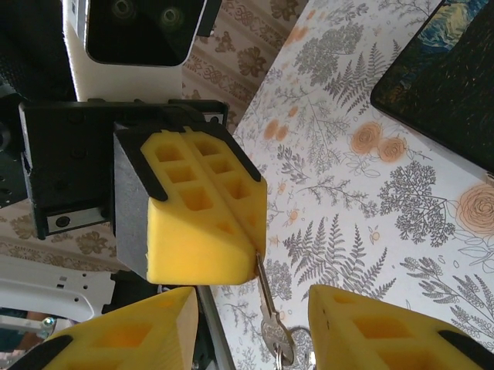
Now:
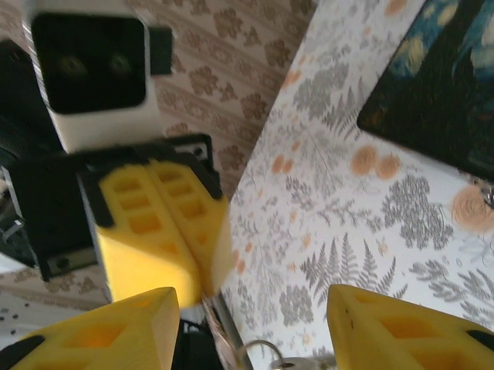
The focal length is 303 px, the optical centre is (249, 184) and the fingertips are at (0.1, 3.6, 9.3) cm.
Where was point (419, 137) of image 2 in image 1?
[445, 126]
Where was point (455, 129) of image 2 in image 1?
[493, 123]
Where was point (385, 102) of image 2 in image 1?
[408, 77]
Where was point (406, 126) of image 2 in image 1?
[431, 110]
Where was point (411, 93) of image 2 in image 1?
[442, 71]
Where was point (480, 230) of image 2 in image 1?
[486, 233]
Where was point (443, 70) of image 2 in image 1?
[489, 47]
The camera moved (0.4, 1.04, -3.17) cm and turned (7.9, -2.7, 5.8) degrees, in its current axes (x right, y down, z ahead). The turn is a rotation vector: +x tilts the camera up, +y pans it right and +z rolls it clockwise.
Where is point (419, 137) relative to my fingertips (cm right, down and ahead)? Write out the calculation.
In image 1: (445, 126)
Lens distortion: small
Corrected for the turn = (445, 126) rotated by (-7.9, 2.7, -5.8) degrees = (456, 147)
Disparity in x = 456 - 419 = 37 px
Pixels from centre = 456 - 249 = 207 px
Depth = (focal length * move right - pixels from centre * move ahead) / disparity = (303 * 0.4 - 207 * (-3.17)) / 37 = (121.2 - (-656.19)) / 37 = 777.39 / 37 = 21.0 cm
Right of the camera: about 12.0 cm
Down from the camera: about -3.3 cm
Offset = (right, down, depth) - fingertips = (12.0, -3.3, 21.0) - (0.1, 3.6, 9.3) = (11.9, -6.9, 11.7) cm
Is that point where the fingertips would close? no
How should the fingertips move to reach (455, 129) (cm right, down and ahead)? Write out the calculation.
In image 1: (493, 123)
Lens distortion: small
Corrected for the turn = (493, 123) rotated by (-7.9, 2.7, -5.8) degrees = (506, 139)
Disparity in x = 506 - 455 = 51 px
Pixels from centre = 506 - 249 = 257 px
Depth = (focal length * move right - pixels from centre * move ahead) / disparity = (303 * 0.4 - 257 * (-3.17)) / 51 = (121.2 - (-814.69)) / 51 = 935.89 / 51 = 18.4 cm
Right of the camera: about 12.7 cm
Down from the camera: about -3.4 cm
Offset = (right, down, depth) - fingertips = (12.7, -3.4, 18.4) - (0.1, 3.6, 9.3) = (12.6, -7.0, 9.1) cm
Is that point where the fingertips would close? no
